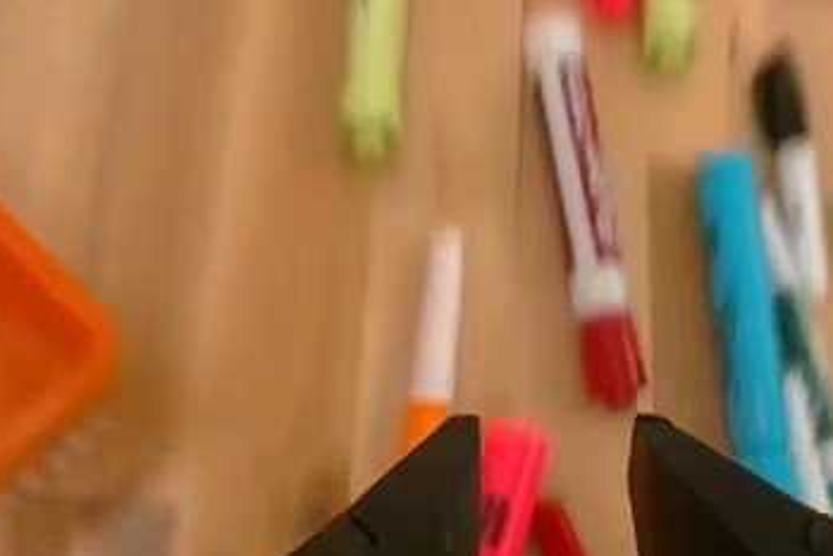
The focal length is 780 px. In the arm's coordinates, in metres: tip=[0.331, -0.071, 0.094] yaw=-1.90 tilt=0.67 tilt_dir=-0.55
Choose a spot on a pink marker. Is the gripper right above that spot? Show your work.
Pink marker: pixel (504, 523)
Where the gripper would land: (460, 507)
Offset right in the image: about 0.010 m
Offset up in the image: about -0.004 m
Image right, in the arm's axes = (cos(yaw), sin(yaw)) = (cos(-1.90), sin(-1.90)) = (-0.323, -0.946)
Image up, in the arm's axes = (-sin(yaw), cos(yaw)) = (0.946, -0.323)
Move = offset right * image right + offset up * image up = 0.010 * (-0.323, -0.946) + (-0.004) * (0.946, -0.323) = (-0.007, -0.008) m
New position = tip + move = (0.331, -0.071) + (-0.007, -0.008) = (0.324, -0.079) m
Length of the move = sqrt((-0.007)^2 + (-0.008)^2) = 0.011 m
Lined up (within 0.02 m)? 0.011 < 0.02, so yes
